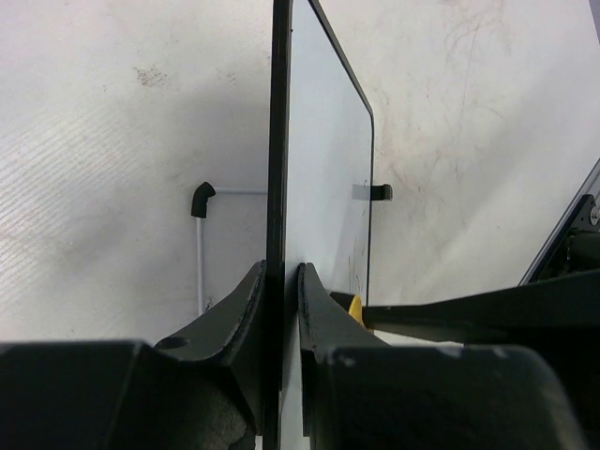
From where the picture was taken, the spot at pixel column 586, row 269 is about 52 centimetres away.
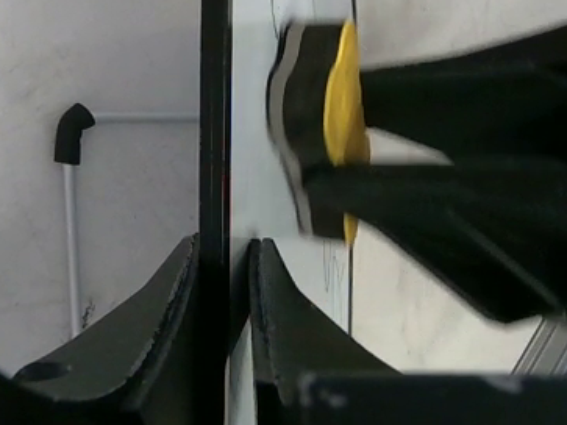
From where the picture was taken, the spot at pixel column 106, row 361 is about 8 centimetres away.
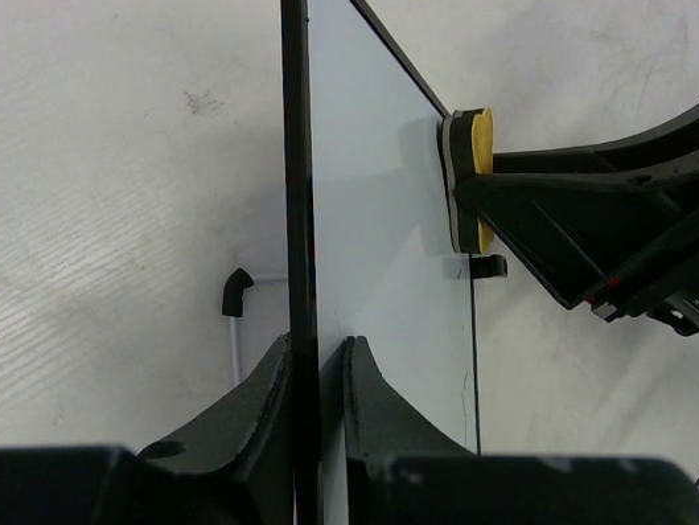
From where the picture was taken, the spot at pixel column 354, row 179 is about 15 centimetres away.
